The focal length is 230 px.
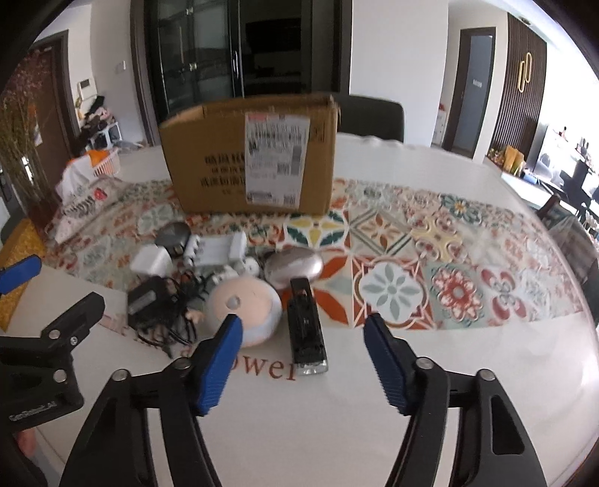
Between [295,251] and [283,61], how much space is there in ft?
11.901

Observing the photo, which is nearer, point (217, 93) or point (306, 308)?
point (306, 308)

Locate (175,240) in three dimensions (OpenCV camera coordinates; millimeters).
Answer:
(-166, -23, 268)

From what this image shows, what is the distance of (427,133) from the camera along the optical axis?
125.3cm

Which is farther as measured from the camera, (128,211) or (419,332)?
(128,211)

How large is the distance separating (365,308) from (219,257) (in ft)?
0.585

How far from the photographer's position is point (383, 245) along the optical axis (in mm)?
293

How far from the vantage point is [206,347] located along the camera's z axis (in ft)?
0.283

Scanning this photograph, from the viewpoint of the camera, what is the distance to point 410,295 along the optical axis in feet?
0.783

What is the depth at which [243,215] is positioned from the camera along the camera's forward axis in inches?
13.30

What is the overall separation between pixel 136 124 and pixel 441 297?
2.235 meters

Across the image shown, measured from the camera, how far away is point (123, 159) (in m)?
0.629

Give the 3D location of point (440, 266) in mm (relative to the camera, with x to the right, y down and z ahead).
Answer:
(181, 11, 266)

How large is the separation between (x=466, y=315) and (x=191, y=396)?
0.908 feet

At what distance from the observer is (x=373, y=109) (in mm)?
691

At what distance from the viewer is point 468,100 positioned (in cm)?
220.5

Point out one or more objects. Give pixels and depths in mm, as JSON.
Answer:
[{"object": "pink-white round lamp", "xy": [247, 304], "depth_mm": 192}, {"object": "dark chair", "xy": [370, 116], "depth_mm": 704}, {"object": "runner", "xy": [411, 262], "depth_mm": 271}, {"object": "black flashlight", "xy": [307, 330], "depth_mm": 186}, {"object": "open cardboard box", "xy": [251, 157], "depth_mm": 269}]

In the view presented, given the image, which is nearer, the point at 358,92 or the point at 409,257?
the point at 409,257
